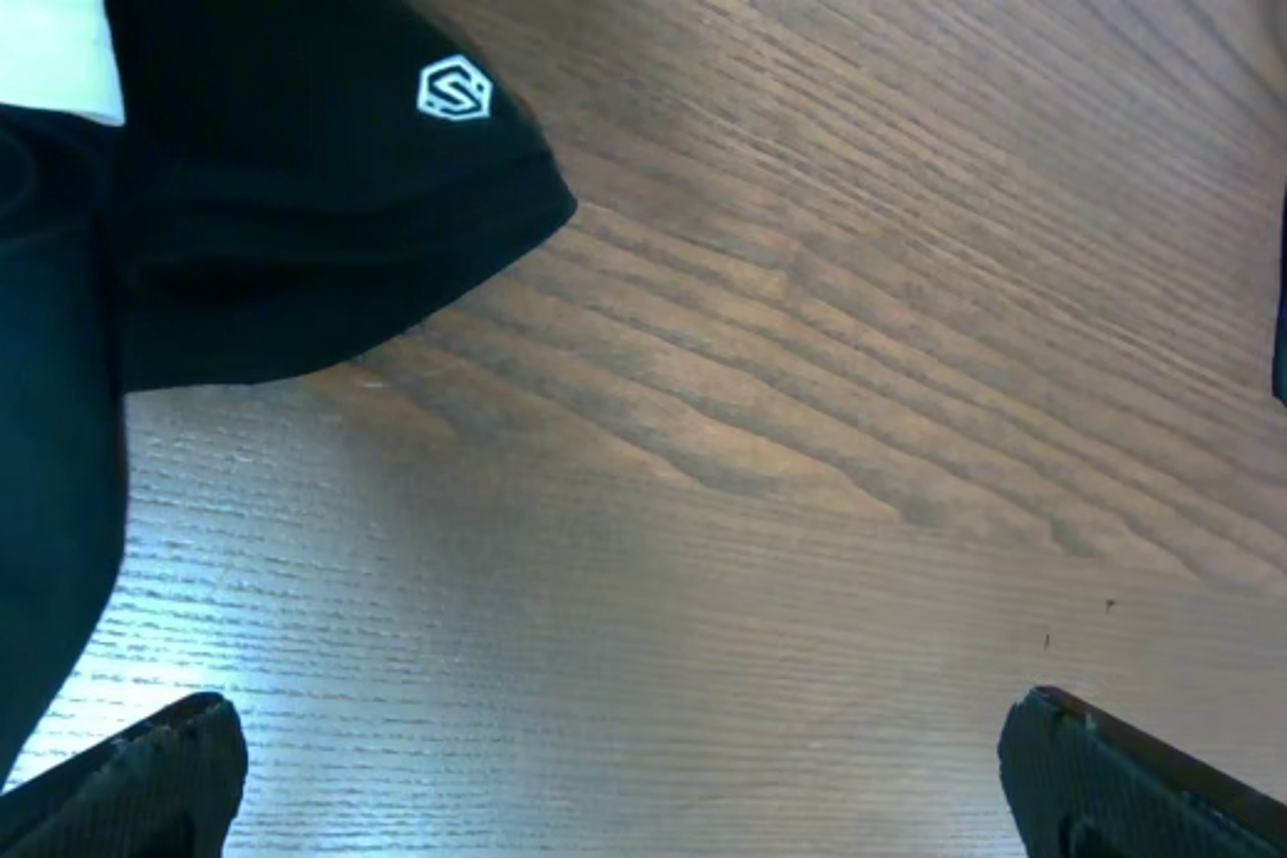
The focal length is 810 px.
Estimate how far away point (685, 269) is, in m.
0.237
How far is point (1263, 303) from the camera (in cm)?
35.8
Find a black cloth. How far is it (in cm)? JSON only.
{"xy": [219, 244], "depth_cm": 17.0}
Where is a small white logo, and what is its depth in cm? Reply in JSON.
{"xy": [457, 88], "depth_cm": 19.3}
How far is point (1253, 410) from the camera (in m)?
0.366
